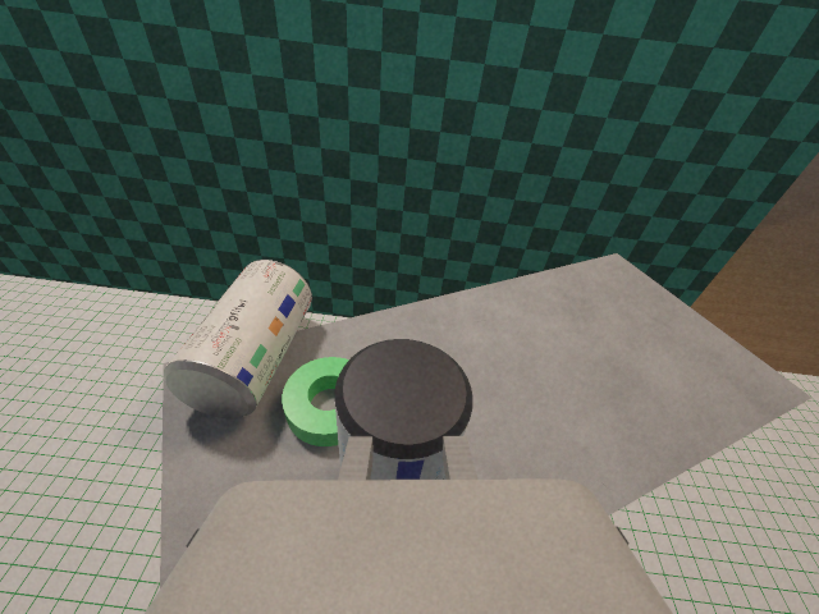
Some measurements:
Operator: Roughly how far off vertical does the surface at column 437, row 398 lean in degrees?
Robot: 90
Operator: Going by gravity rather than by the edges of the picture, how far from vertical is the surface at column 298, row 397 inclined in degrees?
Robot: 90
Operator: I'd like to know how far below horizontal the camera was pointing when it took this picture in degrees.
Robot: 43
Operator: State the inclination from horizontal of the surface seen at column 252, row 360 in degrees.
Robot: 53
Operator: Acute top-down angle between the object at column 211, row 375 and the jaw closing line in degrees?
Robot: 80
